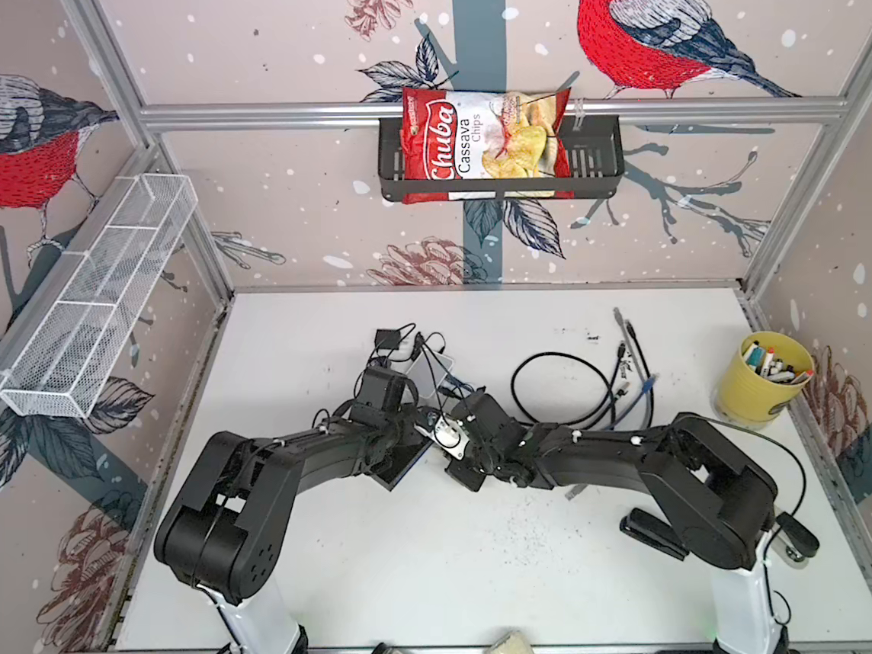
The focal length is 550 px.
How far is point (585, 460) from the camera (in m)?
0.63
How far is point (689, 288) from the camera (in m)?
1.27
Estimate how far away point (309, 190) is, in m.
1.11
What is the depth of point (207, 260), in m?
1.20
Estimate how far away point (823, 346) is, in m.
1.05
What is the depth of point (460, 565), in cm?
85.8
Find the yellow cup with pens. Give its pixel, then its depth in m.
(767, 370), 0.940 m
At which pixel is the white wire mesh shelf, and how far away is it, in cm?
(88, 320), 77.1 cm
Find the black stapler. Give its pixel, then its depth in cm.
(647, 528), 85.6 cm
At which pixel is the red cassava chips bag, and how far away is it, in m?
(458, 145), 0.913 m
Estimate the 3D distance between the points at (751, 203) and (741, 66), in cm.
29.3
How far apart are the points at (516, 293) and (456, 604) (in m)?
0.68
